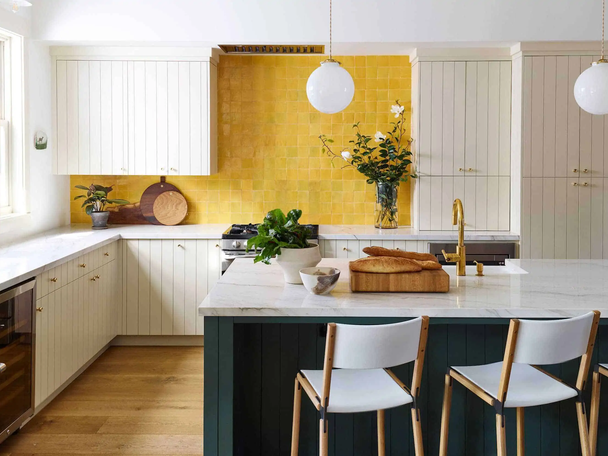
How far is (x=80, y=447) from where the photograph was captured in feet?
9.23

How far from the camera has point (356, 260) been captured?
8.19 feet

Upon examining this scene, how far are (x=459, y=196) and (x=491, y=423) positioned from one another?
226 centimetres

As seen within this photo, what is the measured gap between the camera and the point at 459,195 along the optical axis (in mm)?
4379

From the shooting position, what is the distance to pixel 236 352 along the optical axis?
7.51ft

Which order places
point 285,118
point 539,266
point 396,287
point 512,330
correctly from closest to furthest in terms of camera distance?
1. point 512,330
2. point 396,287
3. point 539,266
4. point 285,118

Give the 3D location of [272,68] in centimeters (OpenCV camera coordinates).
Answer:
(-26, -130, 480)

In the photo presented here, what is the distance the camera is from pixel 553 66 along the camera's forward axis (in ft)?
13.4

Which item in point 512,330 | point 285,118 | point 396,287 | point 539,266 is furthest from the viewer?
point 285,118

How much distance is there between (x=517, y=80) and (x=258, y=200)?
2.20 m

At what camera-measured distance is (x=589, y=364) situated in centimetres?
205

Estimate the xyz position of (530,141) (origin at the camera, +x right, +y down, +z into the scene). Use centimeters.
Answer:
(160, -61, 412)

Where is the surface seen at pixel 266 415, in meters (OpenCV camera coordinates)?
(-0.16, 0.79, 2.49)

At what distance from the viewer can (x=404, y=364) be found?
7.87 feet

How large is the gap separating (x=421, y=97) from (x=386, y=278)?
238cm

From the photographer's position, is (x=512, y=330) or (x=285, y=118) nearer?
(x=512, y=330)

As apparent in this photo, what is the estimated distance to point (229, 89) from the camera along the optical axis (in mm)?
4820

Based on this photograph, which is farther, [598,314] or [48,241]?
[48,241]

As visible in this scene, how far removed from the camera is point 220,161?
4892mm

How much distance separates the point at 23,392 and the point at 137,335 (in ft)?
4.95

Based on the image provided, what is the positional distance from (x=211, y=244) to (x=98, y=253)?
0.79 m

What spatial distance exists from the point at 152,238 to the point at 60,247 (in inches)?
31.2

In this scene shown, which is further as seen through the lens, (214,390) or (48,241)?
(48,241)
